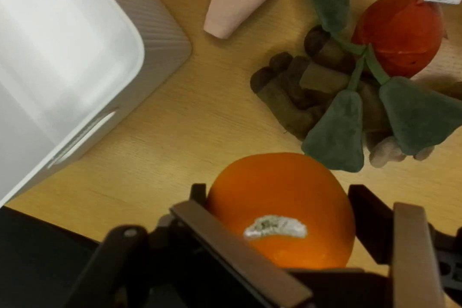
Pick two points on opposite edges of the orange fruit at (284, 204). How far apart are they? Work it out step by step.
Real span: about 6.6 cm
Edge pixels: (231, 164), (350, 253)
Span in the image = sqrt((350 - 231)^2 + (253 - 164)^2) = 149 px
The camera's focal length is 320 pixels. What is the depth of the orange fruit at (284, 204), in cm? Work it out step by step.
Distance from the camera = focal length * real span / span in the image = 320 * 6.6 / 149 = 14.2 cm
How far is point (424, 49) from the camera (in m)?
0.28
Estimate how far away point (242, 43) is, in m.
0.38
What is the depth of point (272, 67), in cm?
35.6
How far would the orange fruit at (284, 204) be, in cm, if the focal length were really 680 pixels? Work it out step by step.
Distance from the camera = focal length * real span / span in the image = 680 * 6.6 / 149 = 30.1 cm
